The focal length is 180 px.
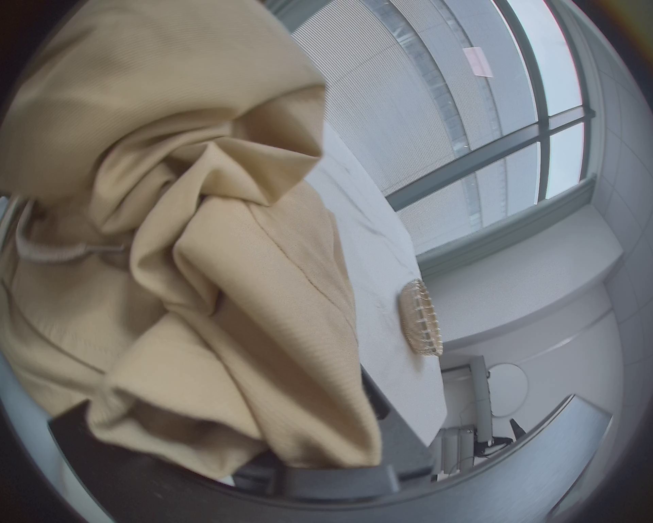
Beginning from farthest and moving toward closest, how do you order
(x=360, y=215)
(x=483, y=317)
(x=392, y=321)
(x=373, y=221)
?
(x=483, y=317), (x=373, y=221), (x=360, y=215), (x=392, y=321)

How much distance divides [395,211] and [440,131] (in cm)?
70.0

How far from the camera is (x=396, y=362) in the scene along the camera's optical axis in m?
0.378

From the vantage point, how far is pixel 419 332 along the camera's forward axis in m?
0.431

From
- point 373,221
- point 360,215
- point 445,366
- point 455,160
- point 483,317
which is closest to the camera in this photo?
point 360,215

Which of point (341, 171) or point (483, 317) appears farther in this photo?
point (483, 317)

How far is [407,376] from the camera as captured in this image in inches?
15.57

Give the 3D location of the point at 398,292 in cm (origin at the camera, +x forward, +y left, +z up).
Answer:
(56.8, -24.6, -10.5)

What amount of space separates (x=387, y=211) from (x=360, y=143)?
0.544 m

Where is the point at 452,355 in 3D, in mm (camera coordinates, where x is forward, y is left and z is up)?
(1847, -1666, -1241)

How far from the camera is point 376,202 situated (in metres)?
0.859

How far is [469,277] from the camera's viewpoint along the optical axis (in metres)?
1.598

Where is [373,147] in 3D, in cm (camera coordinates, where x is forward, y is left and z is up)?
(108.3, -33.5, 80.1)

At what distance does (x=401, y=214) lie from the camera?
4.641 ft

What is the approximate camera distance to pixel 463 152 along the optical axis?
3.243 feet

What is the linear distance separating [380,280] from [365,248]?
3.89 inches

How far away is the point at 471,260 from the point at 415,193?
1094 mm

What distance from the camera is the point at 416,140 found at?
100.0 cm

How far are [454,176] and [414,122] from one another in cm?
48.6

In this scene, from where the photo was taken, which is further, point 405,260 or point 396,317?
point 405,260

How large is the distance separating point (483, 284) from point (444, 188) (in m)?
1.138

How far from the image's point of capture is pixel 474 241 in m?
1.401
